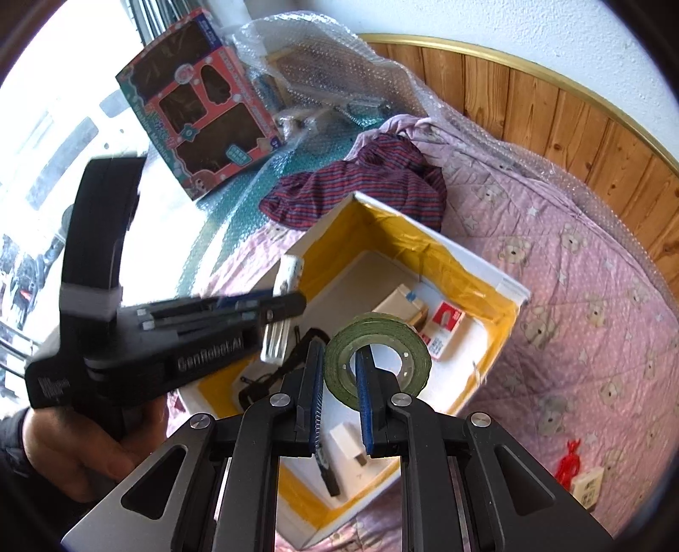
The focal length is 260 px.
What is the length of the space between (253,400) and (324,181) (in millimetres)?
351

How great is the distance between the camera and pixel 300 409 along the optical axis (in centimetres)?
7.7

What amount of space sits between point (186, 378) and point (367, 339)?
0.254 feet

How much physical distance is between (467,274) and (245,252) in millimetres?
369

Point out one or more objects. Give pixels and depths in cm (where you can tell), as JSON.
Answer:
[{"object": "red-and-white pack", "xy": [446, 327], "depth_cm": 29.5}, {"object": "small card", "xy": [588, 488]}, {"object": "green tape roll", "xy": [382, 336], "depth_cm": 11.1}, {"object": "white adapter", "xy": [348, 442], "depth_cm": 24.9}, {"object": "toy package", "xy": [200, 111], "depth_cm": 47.4}, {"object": "lighter", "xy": [276, 342], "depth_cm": 18.4}]

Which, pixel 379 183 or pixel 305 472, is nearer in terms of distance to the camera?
pixel 305 472

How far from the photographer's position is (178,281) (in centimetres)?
47.9

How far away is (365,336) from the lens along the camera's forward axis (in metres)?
0.11

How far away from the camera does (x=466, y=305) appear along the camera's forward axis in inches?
11.44

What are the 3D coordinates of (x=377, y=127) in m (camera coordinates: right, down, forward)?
(0.095, -0.360, 0.533)

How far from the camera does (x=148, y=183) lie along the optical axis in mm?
658

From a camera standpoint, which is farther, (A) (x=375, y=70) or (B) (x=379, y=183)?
(A) (x=375, y=70)

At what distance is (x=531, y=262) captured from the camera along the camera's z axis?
1.031ft

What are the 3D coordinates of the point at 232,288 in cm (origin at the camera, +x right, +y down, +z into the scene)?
(-17.9, 1.2, 42.7)

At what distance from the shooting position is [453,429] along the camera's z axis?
6.7cm

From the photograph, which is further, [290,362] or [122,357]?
[290,362]

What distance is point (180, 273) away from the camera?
19.17 inches

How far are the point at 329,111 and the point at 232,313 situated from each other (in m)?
0.61
